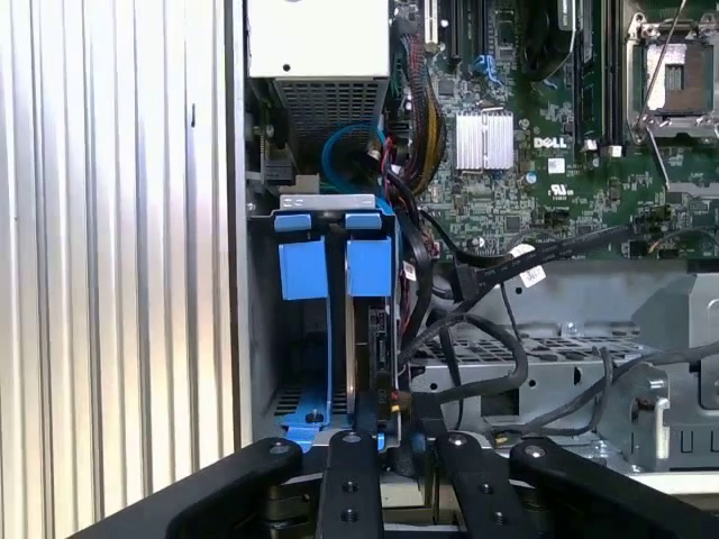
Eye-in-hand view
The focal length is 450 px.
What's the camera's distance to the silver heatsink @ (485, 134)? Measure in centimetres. 33.4 centimetres.
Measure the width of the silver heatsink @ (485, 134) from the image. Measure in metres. 0.043 metres.
